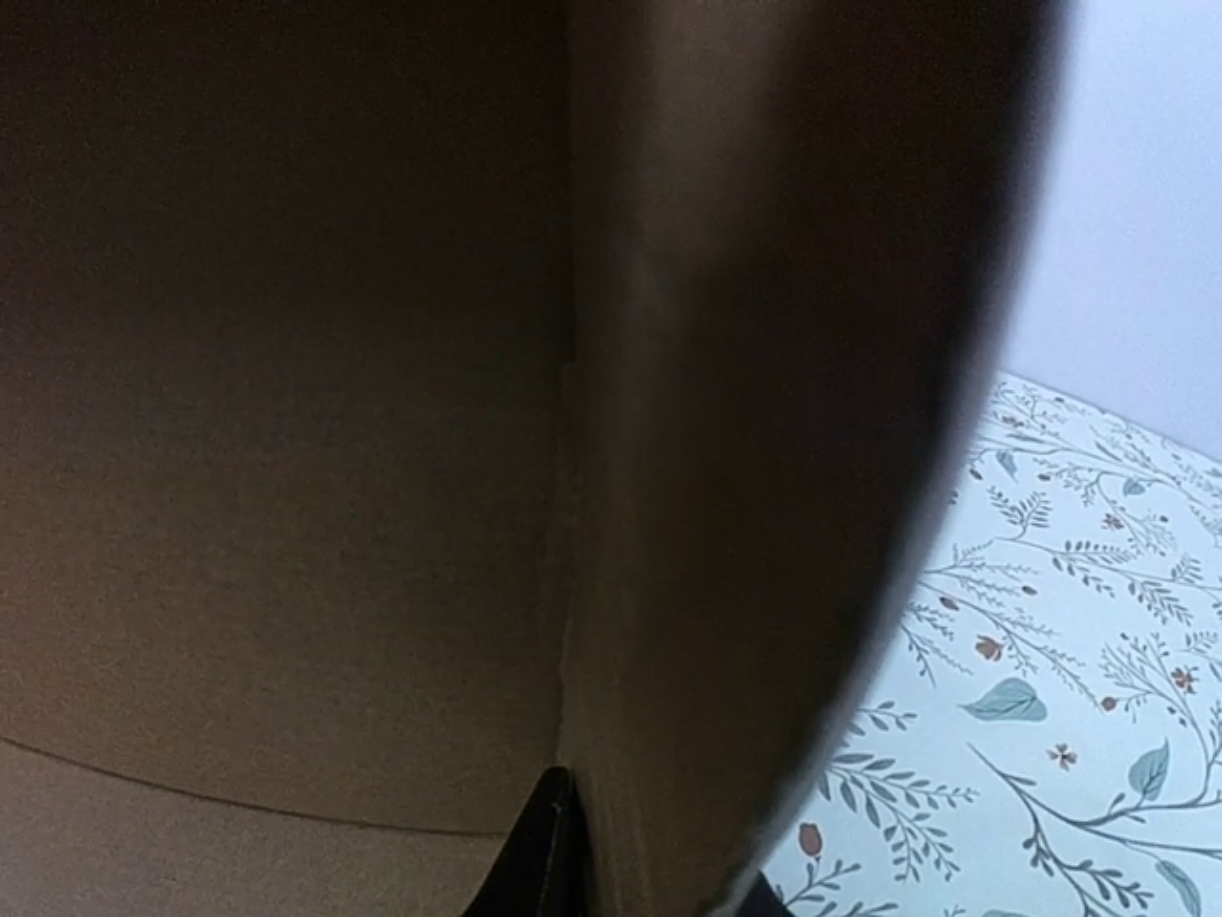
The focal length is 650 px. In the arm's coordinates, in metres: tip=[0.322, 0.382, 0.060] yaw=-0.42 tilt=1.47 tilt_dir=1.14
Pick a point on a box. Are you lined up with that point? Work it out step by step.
Box: at (493, 373)
Where the gripper would land if lowered straight down: (603, 904)
Error right in the picture ~ -0.020 m
Error up in the picture ~ 0.017 m
Picture right, in the arm's axes = (cos(yaw), sin(yaw)) = (cos(-0.42), sin(-0.42)) = (0.913, -0.408)
Picture up, in the arm's axes = (-sin(yaw), cos(yaw)) = (0.408, 0.913)
Move = error right * picture right + error up * picture up = -0.020 * (0.913, -0.408) + 0.017 * (0.408, 0.913) = (-0.011, 0.024) m
Goal = tip + move = (0.322, 0.382) + (-0.011, 0.024) = (0.311, 0.406) m
Length of the move = sqrt((-0.011)**2 + 0.024**2) = 0.026 m
Lined up (within 0.02 m)? 0.026 >= 0.02, so no
